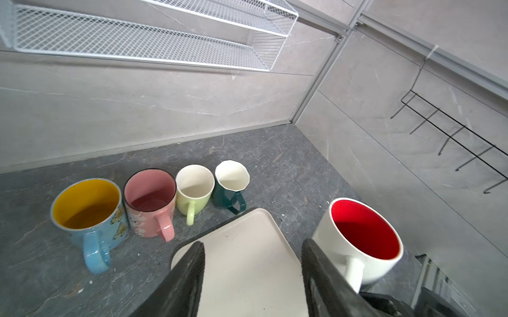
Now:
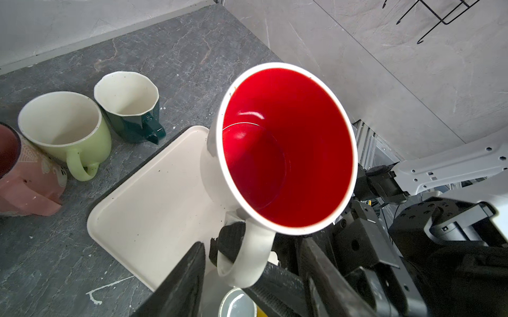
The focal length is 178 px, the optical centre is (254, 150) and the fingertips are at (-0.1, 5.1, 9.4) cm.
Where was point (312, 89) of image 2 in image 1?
[374, 216]
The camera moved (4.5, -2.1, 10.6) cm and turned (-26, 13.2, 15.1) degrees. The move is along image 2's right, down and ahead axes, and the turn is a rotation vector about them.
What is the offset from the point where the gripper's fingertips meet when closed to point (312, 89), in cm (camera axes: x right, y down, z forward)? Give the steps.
Same point in image 1: (374, 216)
Lens distortion: small, but non-square pixels can throw off triangulation
Depth by eye ≈ 11.0 cm
Right of the camera ≈ 3.6 cm
Down from the camera ≈ -3.5 cm
Offset = (right, down, depth) − fingertips = (3.6, -3.5, 11.0) − (-0.1, 5.1, 9.4) = (3.7, -8.6, 1.6) cm
Between the fingers? no
